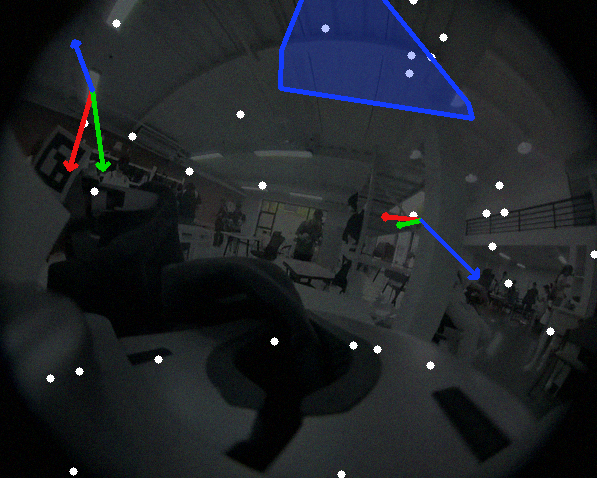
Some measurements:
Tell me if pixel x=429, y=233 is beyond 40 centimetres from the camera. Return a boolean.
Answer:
true
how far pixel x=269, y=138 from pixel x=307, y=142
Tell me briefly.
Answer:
It's about 80 centimetres.
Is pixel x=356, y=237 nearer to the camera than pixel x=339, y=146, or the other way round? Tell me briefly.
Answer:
That's pixel x=356, y=237.
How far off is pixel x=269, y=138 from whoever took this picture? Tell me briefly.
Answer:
That's 246 centimetres.
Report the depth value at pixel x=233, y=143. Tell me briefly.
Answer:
Somewhere near 273 centimetres.
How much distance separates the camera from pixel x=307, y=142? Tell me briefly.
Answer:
Estimated at 239 centimetres.
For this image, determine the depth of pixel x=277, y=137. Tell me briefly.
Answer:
Close to 240 centimetres.
